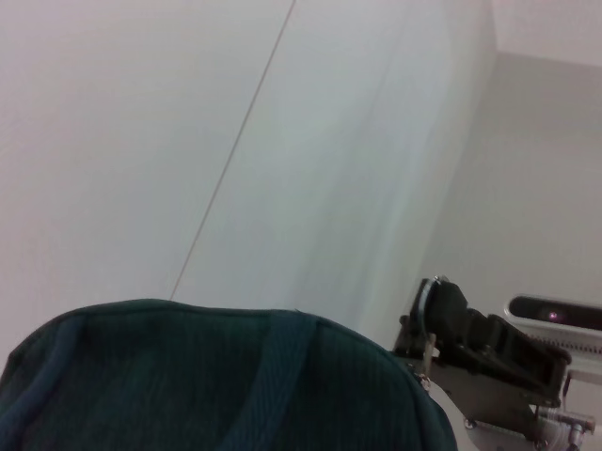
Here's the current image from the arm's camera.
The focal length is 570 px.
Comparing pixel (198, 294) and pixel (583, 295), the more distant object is pixel (583, 295).
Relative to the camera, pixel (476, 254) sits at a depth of 1.54 m.
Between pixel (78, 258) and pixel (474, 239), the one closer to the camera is pixel (78, 258).
